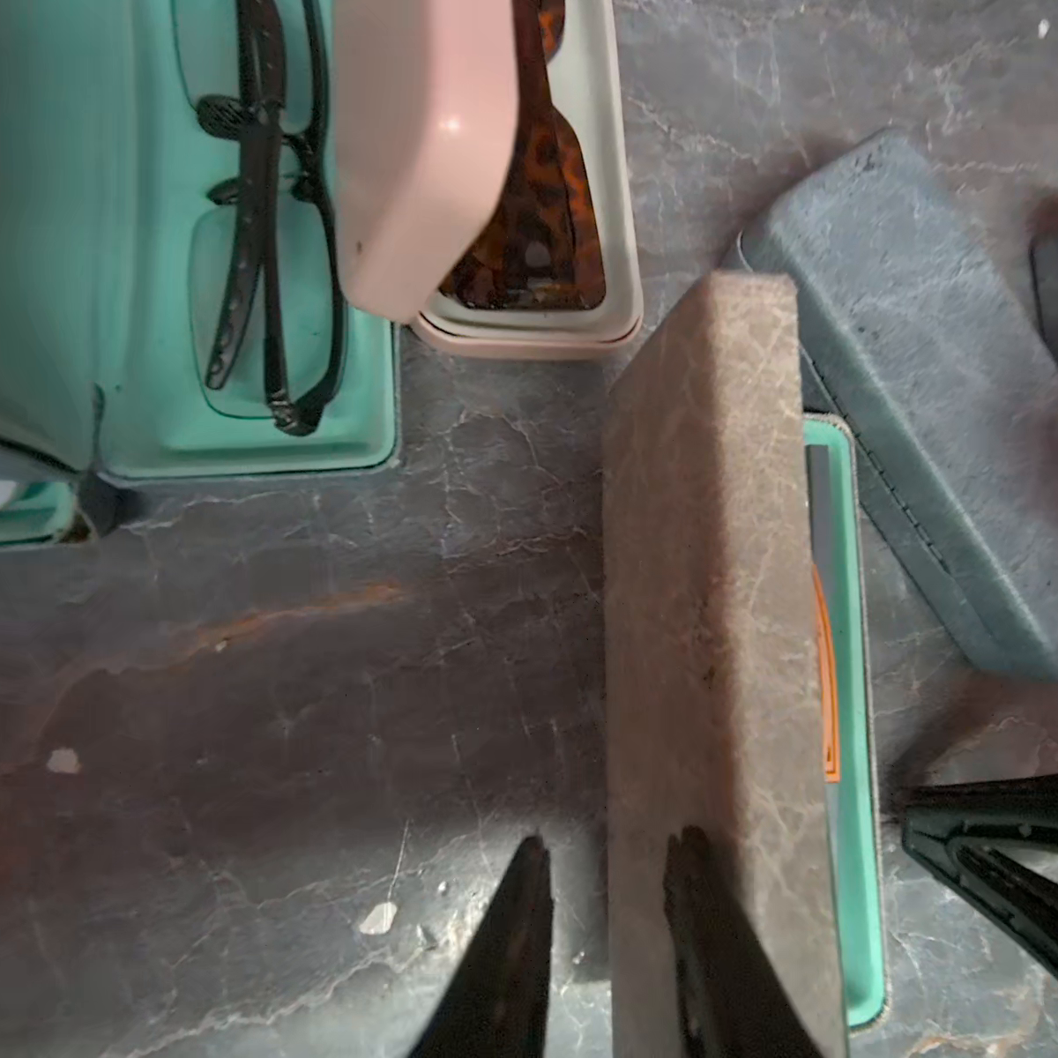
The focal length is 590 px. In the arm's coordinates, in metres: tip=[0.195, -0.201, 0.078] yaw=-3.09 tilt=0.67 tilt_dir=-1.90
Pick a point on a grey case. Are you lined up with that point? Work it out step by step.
Grey case: pixel (999, 501)
Spot straight below the gripper: (539, 760)
Error right in the image ≈ 0.133 m
Error up in the image ≈ 0.067 m
Image right, in the arm's axes = (cos(yaw), sin(yaw)) = (cos(-3.09), sin(-3.09)) = (-0.999, -0.052)
Image up, in the arm's axes = (-sin(yaw), cos(yaw)) = (0.052, -0.999)
Move = error right × image right + error up × image up = 0.133 × (-0.999, -0.052) + 0.067 × (0.052, -0.999) = (-0.129, -0.074) m
Target = tip + move = (0.195, -0.201) + (-0.129, -0.074) = (0.066, -0.275) m
Length of the move = √((-0.129)² + (-0.074)²) = 0.149 m
Lined up (within 0.02 m)? 0.149 ≥ 0.02, so no
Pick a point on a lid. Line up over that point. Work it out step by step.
Lid: pixel (422, 56)
Spot straight below the gripper: (539, 760)
Error right in the image ≈ -0.034 m
Error up in the image ≈ 0.120 m
Image right, in the arm's axes = (cos(yaw), sin(yaw)) = (cos(-3.09), sin(-3.09)) = (-0.999, -0.052)
Image up, in the arm's axes = (-sin(yaw), cos(yaw)) = (0.052, -0.999)
Move = error right × image right + error up × image up = -0.034 × (-0.999, -0.052) + 0.120 × (0.052, -0.999) = (0.040, -0.118) m
Target = tip + move = (0.195, -0.201) + (0.040, -0.118) = (0.235, -0.319) m
Length of the move = √(0.040² + (-0.118)²) = 0.125 m
Already lined up (within 0.02 m)? 0.125 ≥ 0.02, so no
